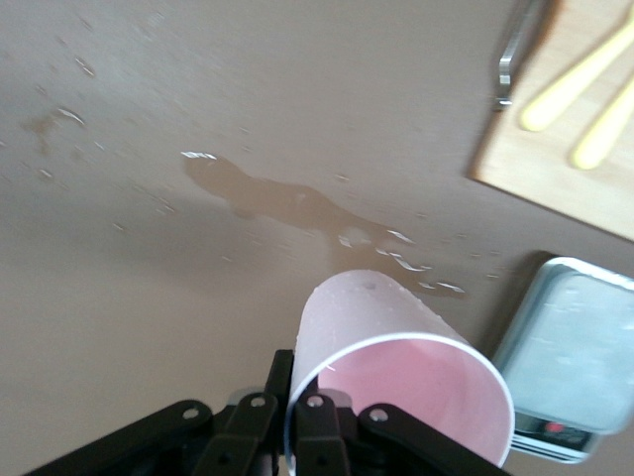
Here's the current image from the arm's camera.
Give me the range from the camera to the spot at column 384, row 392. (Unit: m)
The depth is 0.189 m.

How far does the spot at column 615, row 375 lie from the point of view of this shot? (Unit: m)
It's 0.354 m away.

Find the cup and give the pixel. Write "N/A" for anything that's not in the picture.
column 396, row 363

